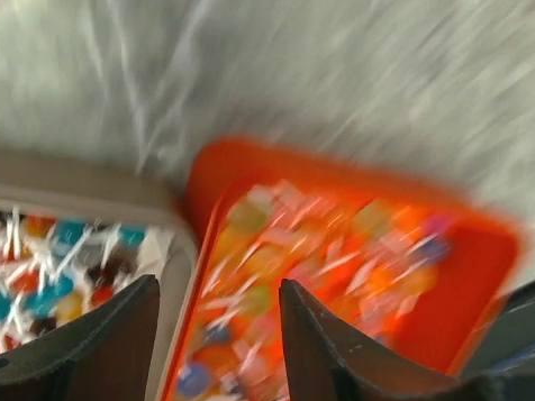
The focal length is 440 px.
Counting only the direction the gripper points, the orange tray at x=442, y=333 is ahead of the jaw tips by 5.3 cm.
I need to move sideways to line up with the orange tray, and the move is 14.0 cm right.
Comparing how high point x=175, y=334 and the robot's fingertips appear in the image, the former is lower.
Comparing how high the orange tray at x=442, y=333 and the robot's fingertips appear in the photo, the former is lower.
